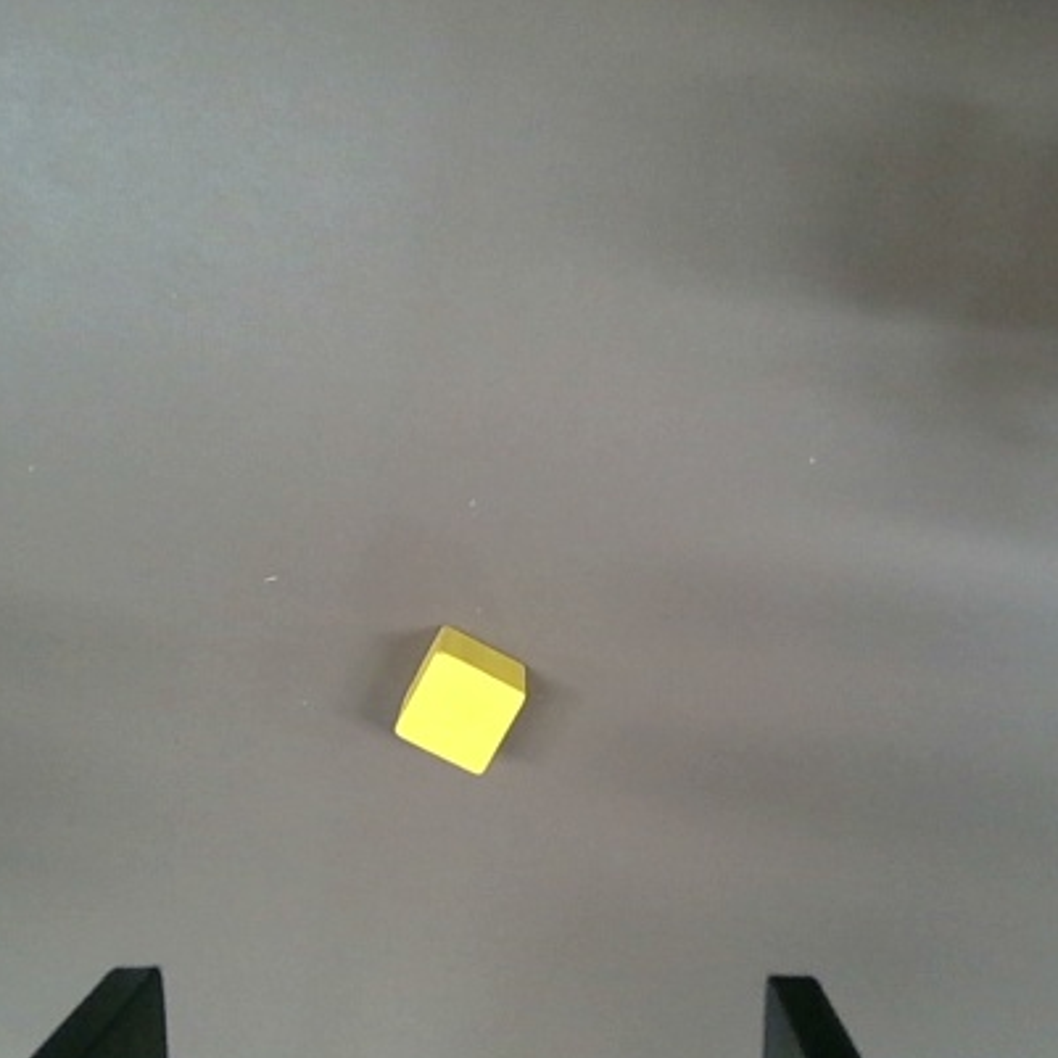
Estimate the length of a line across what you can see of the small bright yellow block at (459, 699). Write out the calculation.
True size ≈ 5.0 cm
Opposite edges: (417, 678), (509, 724)
Size in the image = √((509 - 417)² + (724 - 678)²) = 103 px
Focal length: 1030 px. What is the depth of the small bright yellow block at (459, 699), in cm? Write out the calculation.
Distance = focal length · true size / size in the image = 1030 · 5.0 / 103 = 50.0 cm
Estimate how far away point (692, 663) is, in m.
0.549
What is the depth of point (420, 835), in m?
0.574
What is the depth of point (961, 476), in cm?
52.3
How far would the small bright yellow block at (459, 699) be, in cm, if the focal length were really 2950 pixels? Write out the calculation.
Distance = focal length · true size / size in the image = 2950 · 5.0 / 103 = 143.2 cm
